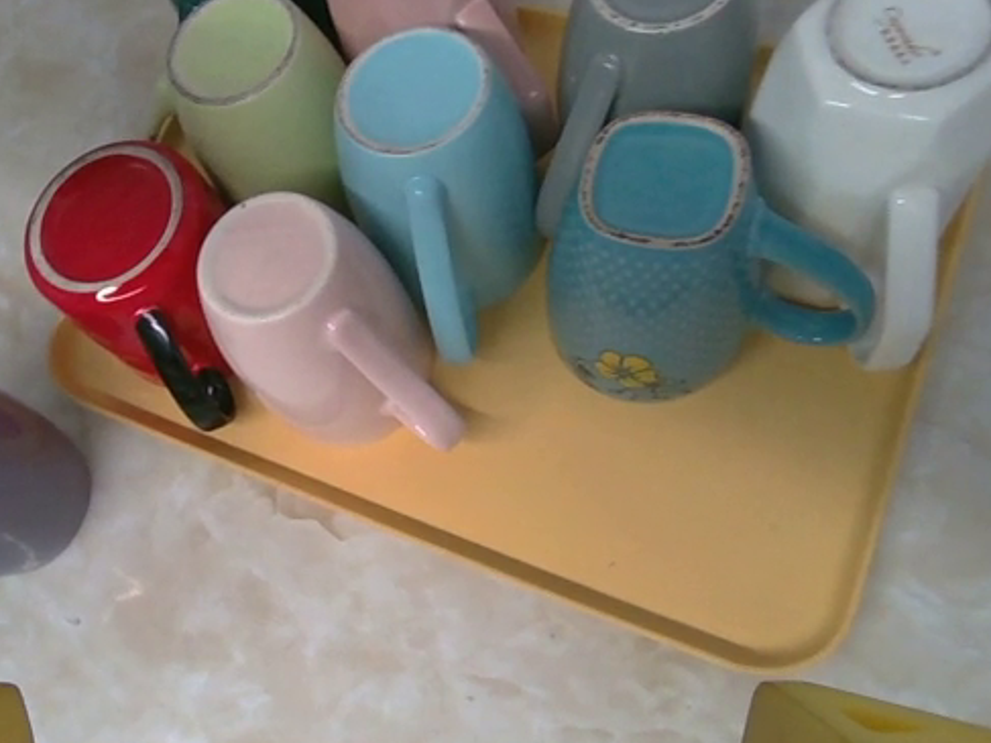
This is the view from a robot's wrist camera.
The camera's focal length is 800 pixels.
Prompt: Determine if the blue mug at (x=664, y=239) sits right or left of the pink mug at (x=312, y=318) in the picture.
Response: right

Prompt: Where is the white mug at (x=886, y=94) relative to the blue mug at (x=664, y=239) in the image, left or right?
Response: right

Prompt: If someone slid the blue mug at (x=664, y=239) over to the white mug at (x=886, y=94), would it travel up or down in the frame?
Response: up

Prompt: When the pink mug at (x=312, y=318) is moved to the white mug at (x=886, y=94), is the motion up or down in the image?
Response: up

Prompt: If the fingers spread to 4 centimeters, is the pink mug at (x=312, y=318) too wide for them? Yes or no?
Response: Yes.

